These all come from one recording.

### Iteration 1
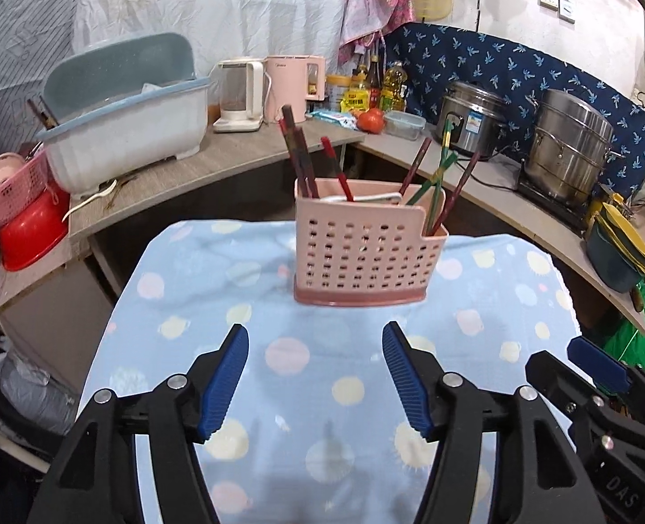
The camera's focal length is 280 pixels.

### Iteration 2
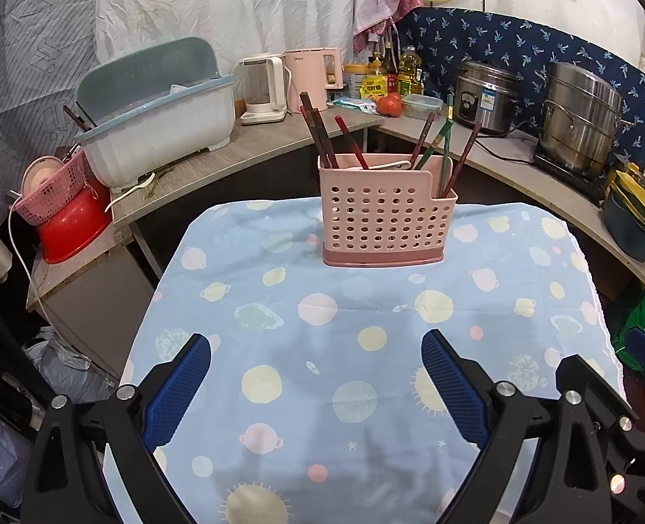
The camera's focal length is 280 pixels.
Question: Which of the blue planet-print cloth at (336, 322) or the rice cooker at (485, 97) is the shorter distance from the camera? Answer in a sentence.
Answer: The blue planet-print cloth is nearer.

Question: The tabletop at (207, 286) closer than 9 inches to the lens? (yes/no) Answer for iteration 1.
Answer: No

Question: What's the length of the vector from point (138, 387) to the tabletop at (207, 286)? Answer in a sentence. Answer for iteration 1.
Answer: They're about 6.6 inches apart.

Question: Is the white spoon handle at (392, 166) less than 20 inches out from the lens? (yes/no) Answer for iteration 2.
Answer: Yes

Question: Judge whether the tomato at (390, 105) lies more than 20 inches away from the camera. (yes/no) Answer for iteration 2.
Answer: Yes

